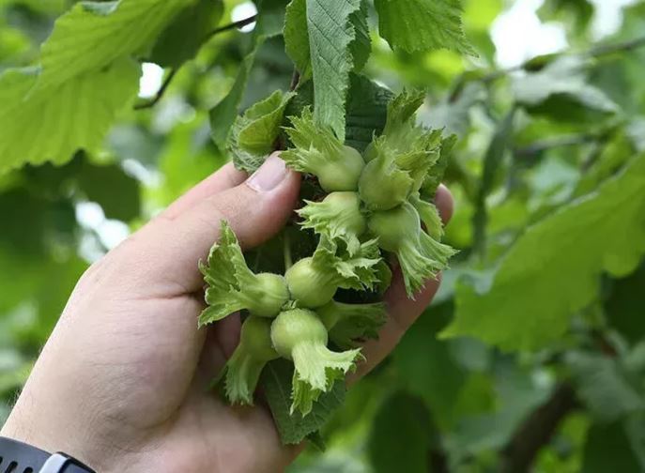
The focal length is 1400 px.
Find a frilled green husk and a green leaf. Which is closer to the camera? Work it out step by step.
Frilled green husk: at (399, 157), depth ≈ 51.1 cm
Green leaf: at (491, 176), depth ≈ 73.0 cm
Comparison: 51.1 < 73.0
Answer: frilled green husk
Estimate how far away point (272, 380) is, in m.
0.56
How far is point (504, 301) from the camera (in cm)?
71.7
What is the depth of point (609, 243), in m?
0.73
